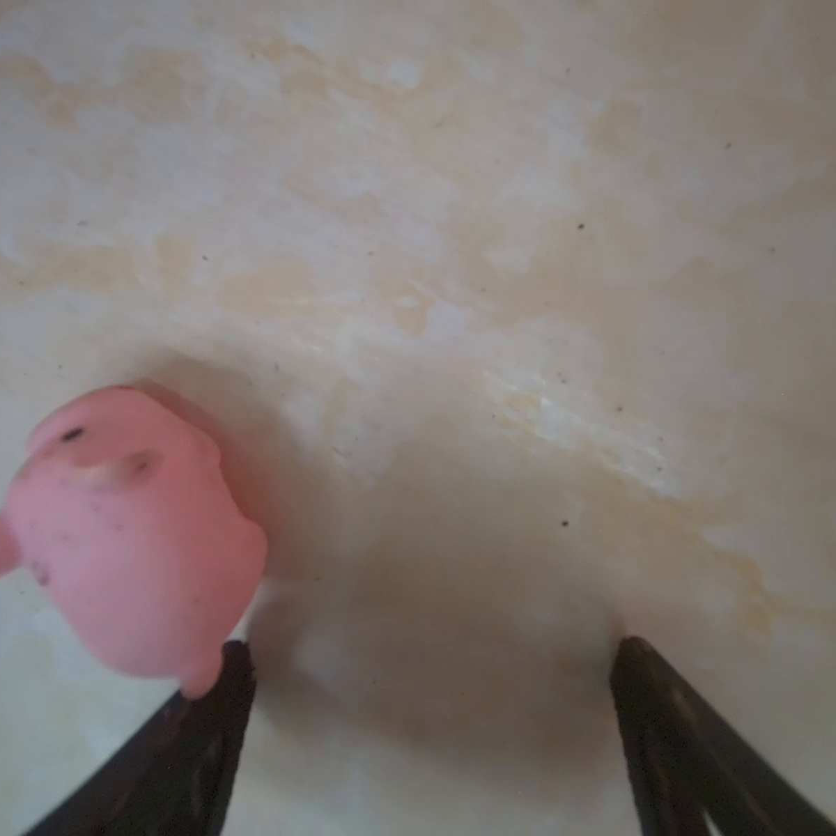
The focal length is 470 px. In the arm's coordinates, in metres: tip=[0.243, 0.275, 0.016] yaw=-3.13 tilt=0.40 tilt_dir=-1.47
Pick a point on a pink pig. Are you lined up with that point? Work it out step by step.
Pink pig: at (129, 532)
Spot straight below the gripper: (426, 652)
Error right in the picture ≈ -0.046 m
Error up in the picture ≈ 0.033 m
Picture right, in the arm's axes = (cos(yaw), sin(yaw)) = (cos(-3.13), sin(-3.13)) = (-1.000, -0.012)
Picture up, in the arm's axes = (-sin(yaw), cos(yaw)) = (0.012, -1.000)
Move = error right × picture right + error up × picture up = -0.046 × (-1.000, -0.012) + 0.033 × (0.012, -1.000) = (0.046, -0.032) m
Target = tip + move = (0.243, 0.275) + (0.046, -0.032) = (0.289, 0.243) m
Length of the move = √(0.046² + (-0.032)²) = 0.056 m
Lined up (within 0.02 m)? 0.056 ≥ 0.02, so no
